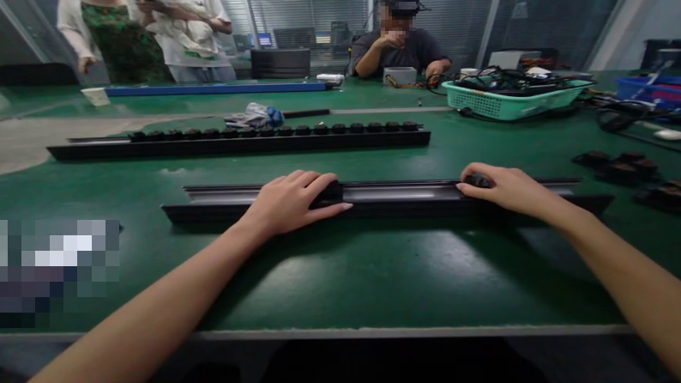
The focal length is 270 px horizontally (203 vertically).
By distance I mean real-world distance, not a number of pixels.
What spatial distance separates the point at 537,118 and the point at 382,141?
0.533 m

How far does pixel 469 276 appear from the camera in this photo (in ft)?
1.046

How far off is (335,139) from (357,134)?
56 millimetres

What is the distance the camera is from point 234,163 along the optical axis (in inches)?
23.24

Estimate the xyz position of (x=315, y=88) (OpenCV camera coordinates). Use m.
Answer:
(-0.120, -0.645, 1.184)

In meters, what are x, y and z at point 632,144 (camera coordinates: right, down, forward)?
(0.644, -0.135, 0.554)

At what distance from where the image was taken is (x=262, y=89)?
1.215 meters

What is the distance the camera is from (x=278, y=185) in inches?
14.16

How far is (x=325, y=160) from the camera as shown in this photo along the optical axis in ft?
1.971

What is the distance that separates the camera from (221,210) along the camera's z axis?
18.32 inches

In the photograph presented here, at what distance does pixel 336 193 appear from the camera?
38.4cm

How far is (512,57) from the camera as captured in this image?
109.1cm

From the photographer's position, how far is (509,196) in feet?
1.036

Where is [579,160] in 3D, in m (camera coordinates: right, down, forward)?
(0.479, -0.082, 0.515)

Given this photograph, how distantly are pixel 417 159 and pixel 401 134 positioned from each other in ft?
0.332
